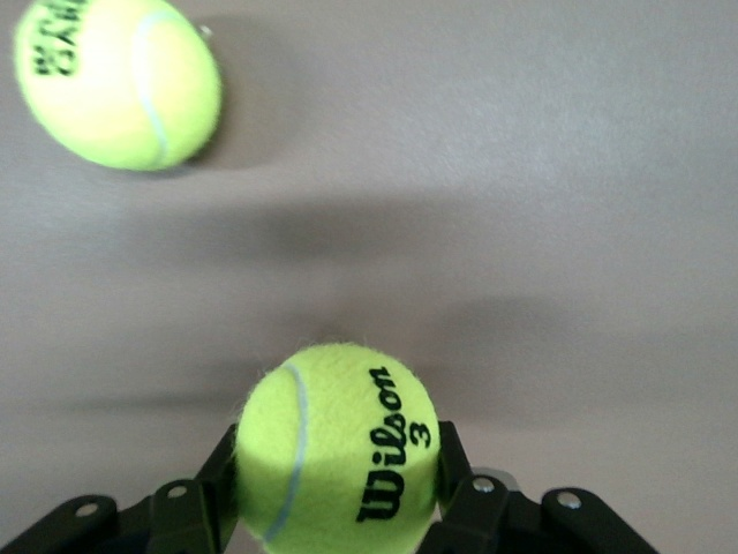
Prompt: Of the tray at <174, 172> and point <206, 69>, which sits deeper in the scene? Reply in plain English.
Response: I don't see the tray anywhere in the frame.

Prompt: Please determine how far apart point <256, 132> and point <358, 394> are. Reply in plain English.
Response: Best guess: 13.9 cm.

